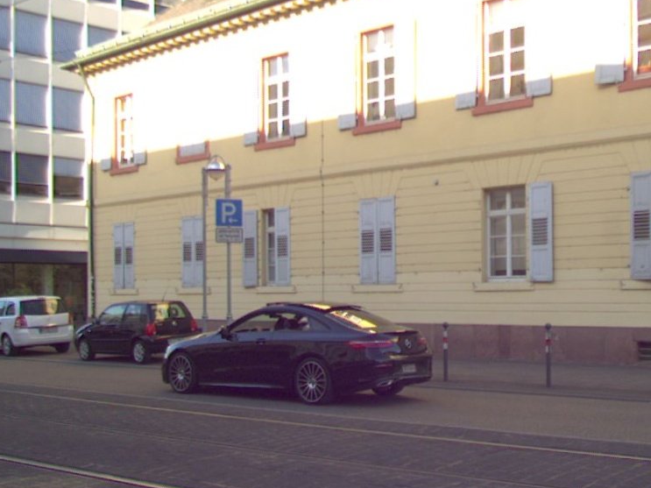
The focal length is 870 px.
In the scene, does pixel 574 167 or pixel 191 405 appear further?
pixel 574 167

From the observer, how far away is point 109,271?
28691 millimetres

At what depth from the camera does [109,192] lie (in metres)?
28.8

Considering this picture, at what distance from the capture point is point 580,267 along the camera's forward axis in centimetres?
1726

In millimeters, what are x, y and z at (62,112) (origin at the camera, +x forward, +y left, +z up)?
(43020, 12443, 6044)

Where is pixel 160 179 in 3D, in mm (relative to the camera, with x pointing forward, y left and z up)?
(26999, 4925, 1894)

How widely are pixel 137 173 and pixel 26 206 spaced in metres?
15.8

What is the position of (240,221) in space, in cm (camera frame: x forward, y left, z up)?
(1926, 181, 48)

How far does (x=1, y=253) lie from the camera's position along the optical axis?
39.1 metres

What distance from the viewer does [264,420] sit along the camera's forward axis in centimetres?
1031

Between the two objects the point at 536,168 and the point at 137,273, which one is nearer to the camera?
the point at 536,168

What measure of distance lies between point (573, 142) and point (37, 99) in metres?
31.3

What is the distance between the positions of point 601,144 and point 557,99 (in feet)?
4.63

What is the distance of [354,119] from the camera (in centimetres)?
2160

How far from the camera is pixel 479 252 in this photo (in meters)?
18.9

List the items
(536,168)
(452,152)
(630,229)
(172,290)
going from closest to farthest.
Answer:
(630,229) < (536,168) < (452,152) < (172,290)

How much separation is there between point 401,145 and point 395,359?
982 cm

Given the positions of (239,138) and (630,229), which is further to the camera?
(239,138)

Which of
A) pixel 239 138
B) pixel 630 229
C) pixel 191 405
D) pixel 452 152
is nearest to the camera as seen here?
pixel 191 405

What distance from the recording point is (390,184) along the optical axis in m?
20.7

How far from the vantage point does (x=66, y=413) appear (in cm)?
1128

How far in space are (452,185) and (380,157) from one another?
2269mm

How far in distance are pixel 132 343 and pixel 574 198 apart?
10.6 m
